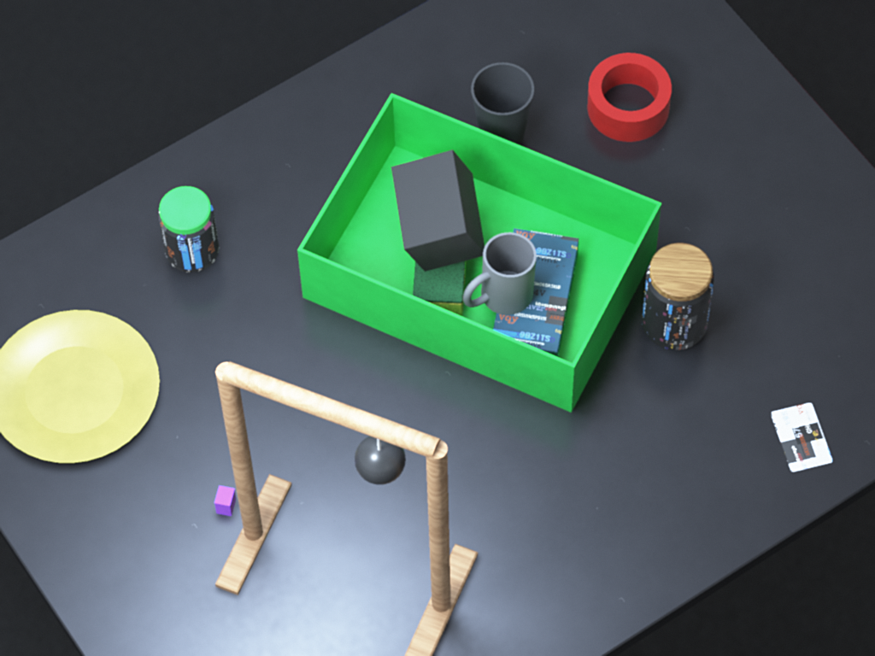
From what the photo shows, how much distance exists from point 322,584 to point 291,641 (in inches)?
3.22

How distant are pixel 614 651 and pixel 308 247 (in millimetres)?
636

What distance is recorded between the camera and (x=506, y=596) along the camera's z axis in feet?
11.152

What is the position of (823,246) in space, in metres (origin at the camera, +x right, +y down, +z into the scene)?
(0.499, -0.106, 3.631)

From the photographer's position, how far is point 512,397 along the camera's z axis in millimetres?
3530

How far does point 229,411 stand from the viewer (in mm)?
3124

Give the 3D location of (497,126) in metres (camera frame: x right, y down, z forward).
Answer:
(0.078, -0.260, 3.630)

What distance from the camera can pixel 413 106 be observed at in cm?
360.4

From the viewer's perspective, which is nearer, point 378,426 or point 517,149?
point 378,426

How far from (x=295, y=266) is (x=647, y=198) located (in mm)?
466

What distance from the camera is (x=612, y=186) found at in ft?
11.611

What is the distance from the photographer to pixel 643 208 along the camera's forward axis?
3.548m

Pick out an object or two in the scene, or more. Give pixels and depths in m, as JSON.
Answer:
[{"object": "box", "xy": [437, 210], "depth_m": 3.496}, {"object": "jar", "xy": [188, 229], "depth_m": 3.530}]

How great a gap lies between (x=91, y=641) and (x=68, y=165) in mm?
1345

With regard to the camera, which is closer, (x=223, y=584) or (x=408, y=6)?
(x=223, y=584)

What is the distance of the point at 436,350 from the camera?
11.654 ft

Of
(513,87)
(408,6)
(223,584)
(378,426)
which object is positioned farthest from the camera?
(408,6)

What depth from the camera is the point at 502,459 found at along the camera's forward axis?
11.446 feet
